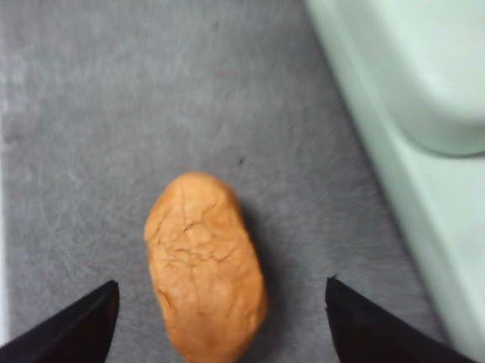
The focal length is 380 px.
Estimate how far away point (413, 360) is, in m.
0.08
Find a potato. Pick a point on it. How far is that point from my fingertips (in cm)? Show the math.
Where the fingertips would meet: at (224, 291), depth: about 12.3 cm
Potato: at (205, 268), depth: about 16.4 cm
Ahead = object depth - fingertip depth = 16.4 - 12.3 = 4.1 cm
Right of the fingertips: about -0.8 cm
Down from the fingertips: about 0.0 cm
Total distance = sqrt(ahead^2 + right^2 + down^2) = sqrt(4.1^2 + (-0.8)^2 + 0.0^2) = 4.2 cm
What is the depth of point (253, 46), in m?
0.27
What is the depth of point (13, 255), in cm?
21.3
